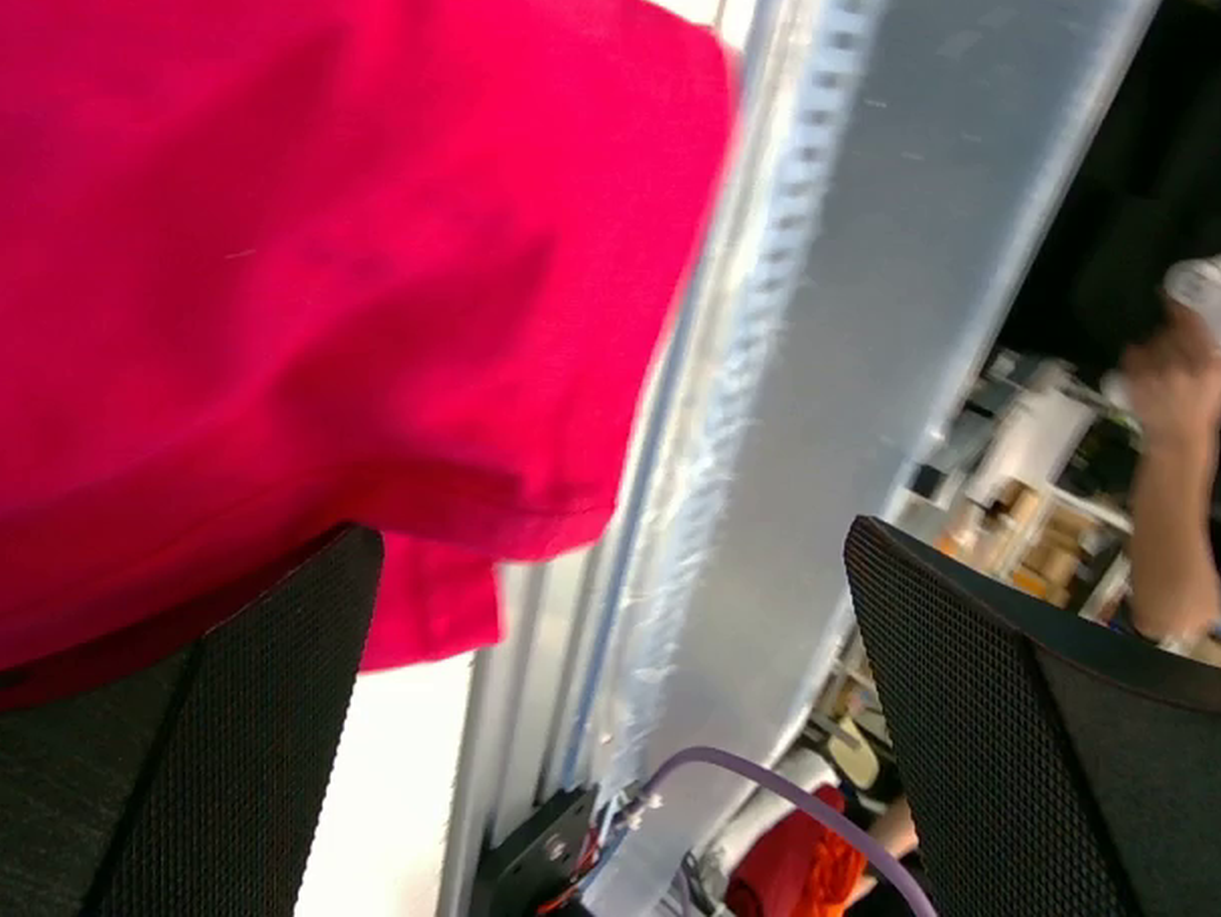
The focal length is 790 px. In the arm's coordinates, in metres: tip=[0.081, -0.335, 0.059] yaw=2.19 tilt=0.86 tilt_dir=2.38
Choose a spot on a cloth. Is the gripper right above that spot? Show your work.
Cloth: at (341, 222)
Spot straight below the gripper: (530, 480)
Offset right in the picture: about -0.022 m
Offset up in the picture: about 0.061 m
Picture right, in the arm's axes = (cos(yaw), sin(yaw)) = (cos(2.19), sin(2.19)) = (-0.580, 0.814)
Picture up, in the arm's axes = (-sin(yaw), cos(yaw)) = (-0.814, -0.580)
Move = offset right * picture right + offset up * picture up = -0.022 * (-0.580, 0.814) + 0.061 * (-0.814, -0.580) = (-0.037, -0.053) m
Goal = tip + move = (0.081, -0.335) + (-0.037, -0.053) = (0.044, -0.388) m
Length of the move = sqrt((-0.037)^2 + (-0.053)^2) = 0.065 m
Lined up (within 0.02 m)? 0.065 >= 0.02, so no
